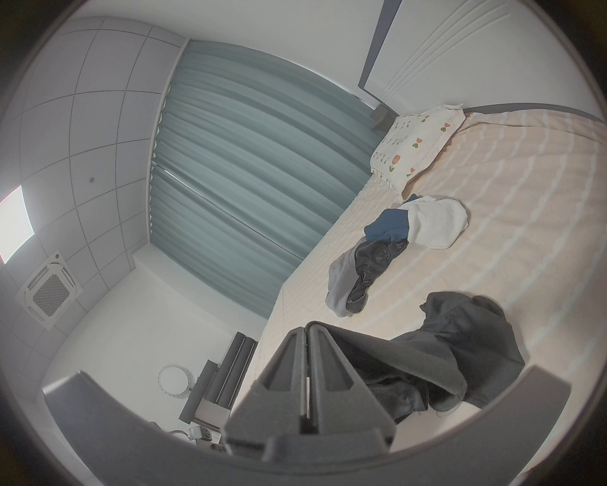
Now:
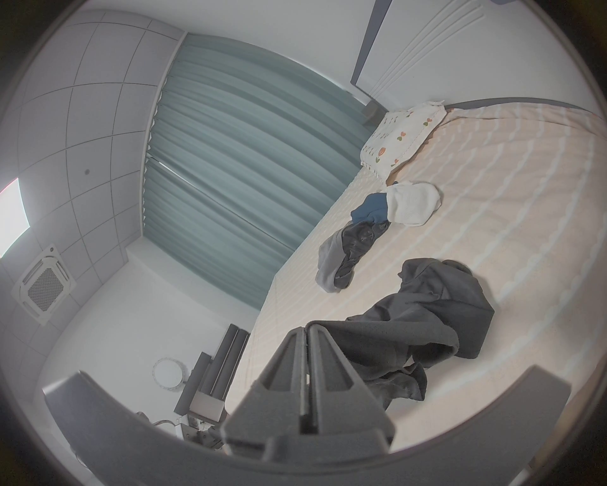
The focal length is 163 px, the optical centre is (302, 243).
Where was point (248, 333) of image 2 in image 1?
[255, 342]
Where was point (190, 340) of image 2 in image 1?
[196, 348]
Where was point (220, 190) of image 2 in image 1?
[226, 199]
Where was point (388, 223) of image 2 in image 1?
[406, 242]
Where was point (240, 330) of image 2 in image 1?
[247, 338]
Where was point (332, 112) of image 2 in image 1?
[339, 117]
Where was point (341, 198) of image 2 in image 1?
[351, 207]
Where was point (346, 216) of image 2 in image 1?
[358, 229]
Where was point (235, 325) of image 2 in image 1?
[242, 333]
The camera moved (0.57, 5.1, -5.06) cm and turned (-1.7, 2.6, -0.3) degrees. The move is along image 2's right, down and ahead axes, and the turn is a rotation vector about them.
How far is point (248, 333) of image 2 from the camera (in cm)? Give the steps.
Same point in image 1: (255, 342)
Lens distortion: too large to triangulate
Estimated depth ≈ 250.5 cm
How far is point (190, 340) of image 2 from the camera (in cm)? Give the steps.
Same point in image 1: (196, 348)
Lens distortion: too large to triangulate
Estimated depth ≈ 213.9 cm
